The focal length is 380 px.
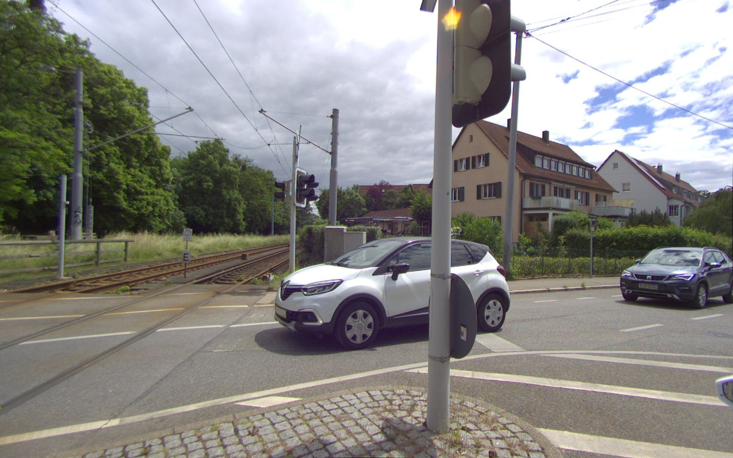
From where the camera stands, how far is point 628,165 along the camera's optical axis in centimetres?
4806

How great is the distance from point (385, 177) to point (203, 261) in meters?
48.4

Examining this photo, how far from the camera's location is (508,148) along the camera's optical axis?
15100 mm

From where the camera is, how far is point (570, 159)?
37.5 meters

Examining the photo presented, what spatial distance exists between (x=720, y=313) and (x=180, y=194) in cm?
7271

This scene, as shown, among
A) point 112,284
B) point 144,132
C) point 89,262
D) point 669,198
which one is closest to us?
point 112,284

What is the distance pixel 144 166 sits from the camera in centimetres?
3419

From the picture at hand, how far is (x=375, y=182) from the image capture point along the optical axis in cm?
6330

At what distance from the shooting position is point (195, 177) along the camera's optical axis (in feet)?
221

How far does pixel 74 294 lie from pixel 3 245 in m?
5.55

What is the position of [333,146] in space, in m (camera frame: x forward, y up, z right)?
(18.02, 3.93, -1.70)

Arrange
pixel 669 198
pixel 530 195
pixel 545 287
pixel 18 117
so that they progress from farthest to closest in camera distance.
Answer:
pixel 669 198 > pixel 530 195 > pixel 18 117 > pixel 545 287

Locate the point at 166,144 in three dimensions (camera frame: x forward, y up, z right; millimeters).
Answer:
(36079, 8081, -19503)

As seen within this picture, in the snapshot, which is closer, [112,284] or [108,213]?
[112,284]

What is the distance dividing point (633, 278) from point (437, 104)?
1075cm

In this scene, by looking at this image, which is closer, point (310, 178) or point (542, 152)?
point (310, 178)

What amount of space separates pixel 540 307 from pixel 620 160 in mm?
51102

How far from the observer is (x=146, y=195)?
108 ft

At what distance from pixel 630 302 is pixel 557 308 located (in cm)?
300

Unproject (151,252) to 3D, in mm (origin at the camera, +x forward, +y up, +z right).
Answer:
(18779, -986, -10886)

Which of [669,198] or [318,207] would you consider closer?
[669,198]

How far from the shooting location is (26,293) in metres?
7.04

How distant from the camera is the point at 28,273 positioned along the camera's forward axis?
1083 centimetres
